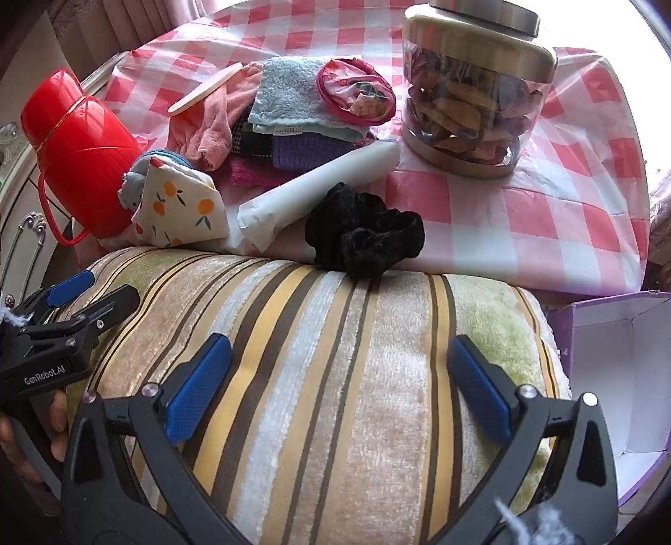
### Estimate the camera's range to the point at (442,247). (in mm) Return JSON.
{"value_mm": 191}

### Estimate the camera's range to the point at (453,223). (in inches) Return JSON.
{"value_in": 7.8}

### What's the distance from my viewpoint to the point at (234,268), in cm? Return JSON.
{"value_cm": 17.0}

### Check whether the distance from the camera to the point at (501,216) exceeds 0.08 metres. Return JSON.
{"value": true}

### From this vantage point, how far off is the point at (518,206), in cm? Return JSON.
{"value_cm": 19.9}

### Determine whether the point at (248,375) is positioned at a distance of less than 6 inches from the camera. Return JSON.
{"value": true}

